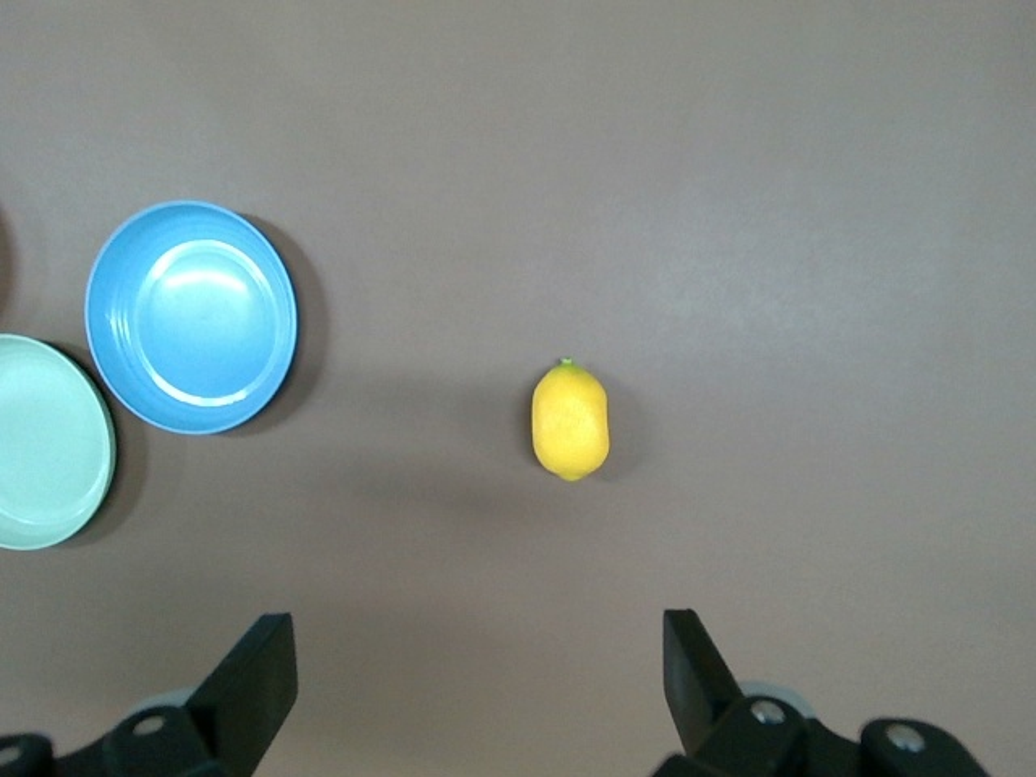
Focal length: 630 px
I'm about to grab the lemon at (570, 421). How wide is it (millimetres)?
57
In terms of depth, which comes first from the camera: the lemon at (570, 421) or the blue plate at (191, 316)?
lemon
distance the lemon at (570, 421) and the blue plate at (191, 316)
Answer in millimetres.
348
